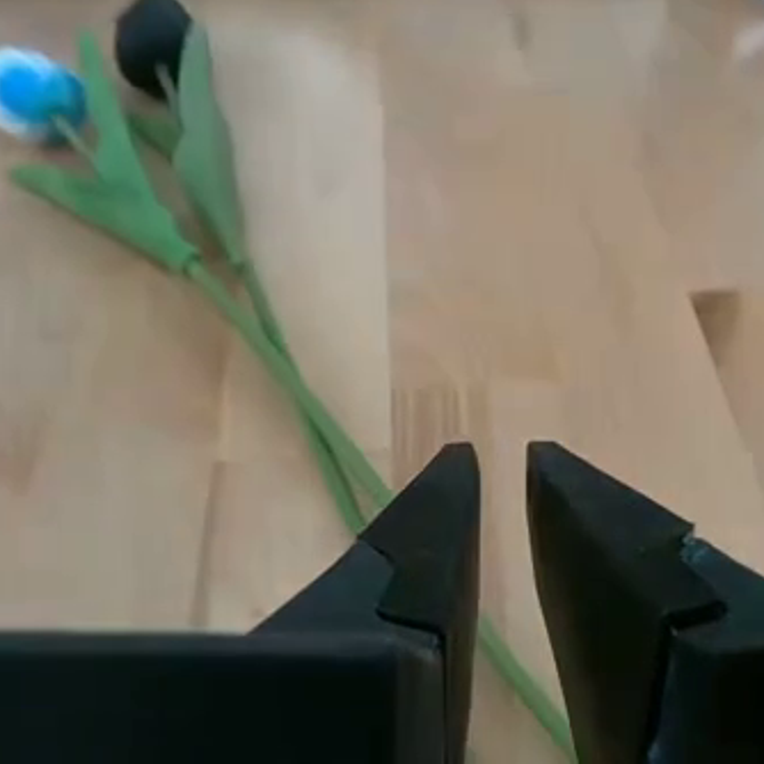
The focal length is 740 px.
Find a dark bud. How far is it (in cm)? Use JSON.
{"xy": [156, 21], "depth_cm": 27.9}
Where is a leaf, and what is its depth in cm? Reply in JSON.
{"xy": [202, 154], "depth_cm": 25.0}
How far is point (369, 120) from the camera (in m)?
0.29
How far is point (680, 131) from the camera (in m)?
0.29
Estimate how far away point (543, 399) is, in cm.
20.6
